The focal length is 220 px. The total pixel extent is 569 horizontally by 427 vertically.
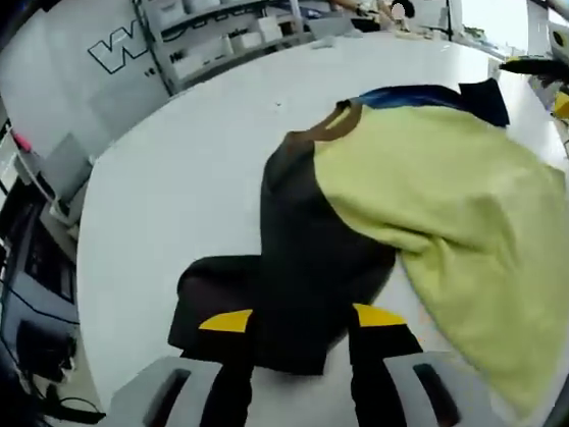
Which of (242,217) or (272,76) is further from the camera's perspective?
(272,76)

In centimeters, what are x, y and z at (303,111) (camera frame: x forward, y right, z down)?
(33.6, 3.0, -17.2)

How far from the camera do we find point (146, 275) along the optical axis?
0.654ft

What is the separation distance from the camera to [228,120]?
14.99 inches

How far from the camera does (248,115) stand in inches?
14.70

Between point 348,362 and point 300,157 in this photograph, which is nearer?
point 348,362

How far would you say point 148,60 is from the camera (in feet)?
5.000

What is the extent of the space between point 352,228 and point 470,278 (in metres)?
0.111

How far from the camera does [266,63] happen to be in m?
0.690

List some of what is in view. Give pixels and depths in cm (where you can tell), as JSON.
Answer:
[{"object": "shelves", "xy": [222, 18]}, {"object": "white worktop", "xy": [192, 159], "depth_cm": 32.3}, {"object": "garment", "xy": [303, 262], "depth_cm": 15.6}]

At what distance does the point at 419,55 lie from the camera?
538 millimetres

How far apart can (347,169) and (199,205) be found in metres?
0.174

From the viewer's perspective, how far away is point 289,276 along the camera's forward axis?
5.92 inches

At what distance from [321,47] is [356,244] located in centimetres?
99.2

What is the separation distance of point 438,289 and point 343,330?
0.078 meters

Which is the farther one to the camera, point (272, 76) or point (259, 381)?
point (272, 76)

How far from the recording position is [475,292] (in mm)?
109

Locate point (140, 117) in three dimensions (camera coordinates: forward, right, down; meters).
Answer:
(1.785, -1.574, -1.015)
